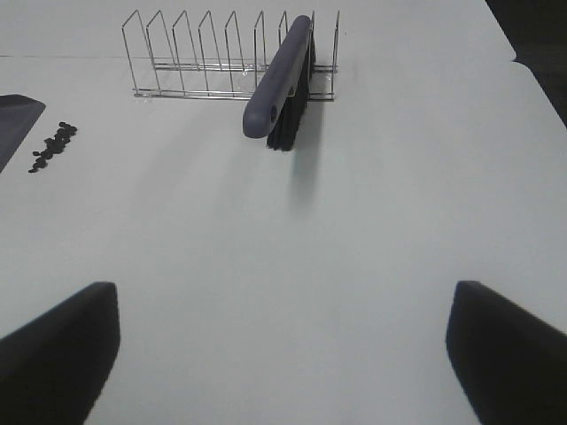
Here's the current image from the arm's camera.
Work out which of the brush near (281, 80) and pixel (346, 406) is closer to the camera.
Pixel (346, 406).

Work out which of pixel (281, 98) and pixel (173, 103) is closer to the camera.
Pixel (281, 98).

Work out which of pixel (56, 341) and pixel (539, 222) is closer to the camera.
Pixel (56, 341).

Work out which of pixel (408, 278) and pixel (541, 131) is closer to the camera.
Pixel (408, 278).

